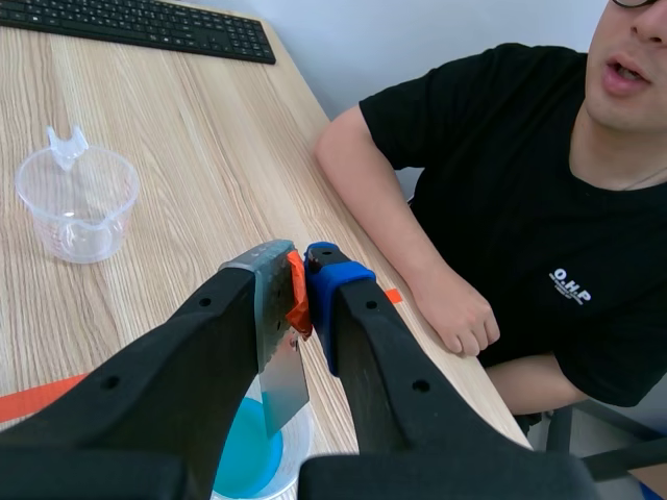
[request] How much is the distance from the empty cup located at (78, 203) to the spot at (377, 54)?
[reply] 63 cm
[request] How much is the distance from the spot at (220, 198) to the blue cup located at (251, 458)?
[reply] 31 cm
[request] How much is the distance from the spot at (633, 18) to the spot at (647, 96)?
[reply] 7 cm
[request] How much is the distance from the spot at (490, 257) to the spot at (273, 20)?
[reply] 64 cm
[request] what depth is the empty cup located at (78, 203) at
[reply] 43 cm
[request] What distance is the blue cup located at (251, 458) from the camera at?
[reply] 35 cm
